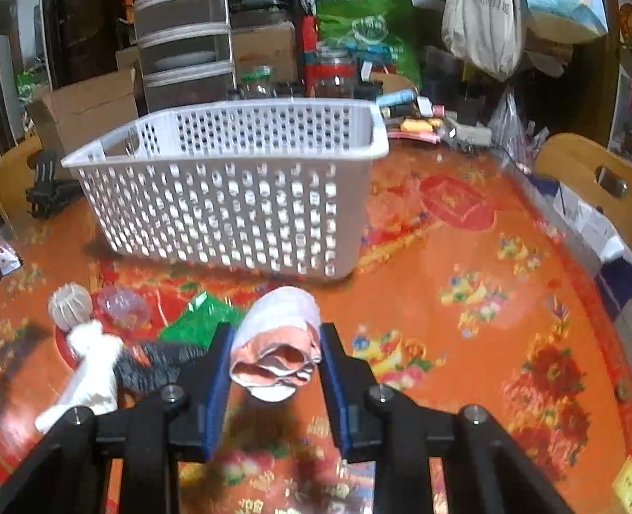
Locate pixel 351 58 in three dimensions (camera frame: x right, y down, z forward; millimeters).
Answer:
(95, -445, 620)

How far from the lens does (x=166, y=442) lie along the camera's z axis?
54 millimetres

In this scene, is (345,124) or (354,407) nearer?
(354,407)

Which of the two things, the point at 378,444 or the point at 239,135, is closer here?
the point at 378,444

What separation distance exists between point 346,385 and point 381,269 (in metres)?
0.224

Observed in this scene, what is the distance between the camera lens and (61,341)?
21.1 cm

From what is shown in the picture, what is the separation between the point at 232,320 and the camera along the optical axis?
0.761ft

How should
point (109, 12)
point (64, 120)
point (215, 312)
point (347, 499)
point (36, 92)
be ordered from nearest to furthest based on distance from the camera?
point (347, 499)
point (215, 312)
point (64, 120)
point (109, 12)
point (36, 92)

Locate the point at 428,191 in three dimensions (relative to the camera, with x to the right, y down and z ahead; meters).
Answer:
(0.164, -0.093, 0.432)

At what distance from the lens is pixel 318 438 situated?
0.564ft

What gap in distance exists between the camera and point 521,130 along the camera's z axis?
0.716 m

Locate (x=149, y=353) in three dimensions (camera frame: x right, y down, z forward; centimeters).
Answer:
(-9.7, 5.8, 16.3)

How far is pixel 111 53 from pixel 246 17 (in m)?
0.613

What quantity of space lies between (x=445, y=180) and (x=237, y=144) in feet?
1.046

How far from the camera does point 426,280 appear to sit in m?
0.285

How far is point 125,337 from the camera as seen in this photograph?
224mm

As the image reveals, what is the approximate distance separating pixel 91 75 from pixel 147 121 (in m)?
1.028

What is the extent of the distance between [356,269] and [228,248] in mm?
119

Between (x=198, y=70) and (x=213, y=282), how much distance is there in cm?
56.4

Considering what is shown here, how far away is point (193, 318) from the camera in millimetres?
231

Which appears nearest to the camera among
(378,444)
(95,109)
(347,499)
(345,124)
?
(378,444)

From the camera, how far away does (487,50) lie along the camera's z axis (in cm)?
61.9

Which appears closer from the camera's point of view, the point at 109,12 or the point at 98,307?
the point at 98,307
